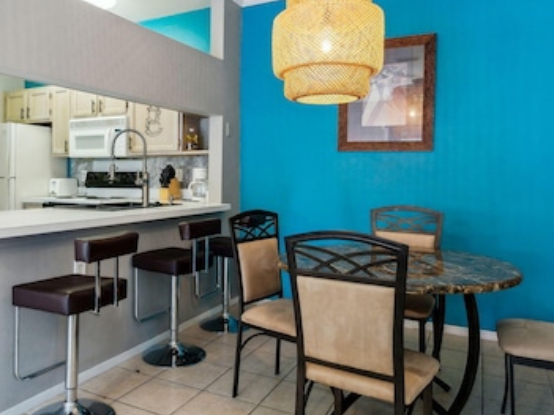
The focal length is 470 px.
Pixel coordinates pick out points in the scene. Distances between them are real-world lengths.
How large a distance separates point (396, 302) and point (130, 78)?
2.32 meters

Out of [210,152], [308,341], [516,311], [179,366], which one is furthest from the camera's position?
[210,152]

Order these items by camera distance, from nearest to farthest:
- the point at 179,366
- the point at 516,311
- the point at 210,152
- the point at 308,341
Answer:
1. the point at 308,341
2. the point at 179,366
3. the point at 516,311
4. the point at 210,152

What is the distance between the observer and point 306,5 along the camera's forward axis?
7.14 feet

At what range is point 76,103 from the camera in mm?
4893

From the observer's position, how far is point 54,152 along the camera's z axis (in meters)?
5.11

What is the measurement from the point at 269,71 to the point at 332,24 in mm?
2213

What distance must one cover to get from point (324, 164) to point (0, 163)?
342 centimetres

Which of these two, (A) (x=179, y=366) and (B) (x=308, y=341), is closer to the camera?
(B) (x=308, y=341)

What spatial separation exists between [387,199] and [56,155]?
374cm

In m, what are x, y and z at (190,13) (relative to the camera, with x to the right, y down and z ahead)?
(-0.90, -2.01, 4.63)

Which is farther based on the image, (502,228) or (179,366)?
(502,228)

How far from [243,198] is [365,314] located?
2871mm

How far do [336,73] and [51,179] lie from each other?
4.18m

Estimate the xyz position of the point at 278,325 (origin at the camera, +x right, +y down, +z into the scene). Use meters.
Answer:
(0.00, 0.58, 2.39)

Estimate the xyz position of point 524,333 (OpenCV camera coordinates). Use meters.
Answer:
(1.12, 0.57, 2.35)

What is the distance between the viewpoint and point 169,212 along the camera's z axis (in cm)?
327

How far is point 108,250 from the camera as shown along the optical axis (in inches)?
83.1

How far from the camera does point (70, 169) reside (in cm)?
550

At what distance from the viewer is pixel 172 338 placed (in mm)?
3080

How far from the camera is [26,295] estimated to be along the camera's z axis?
2112mm

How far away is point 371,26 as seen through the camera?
2.23 meters
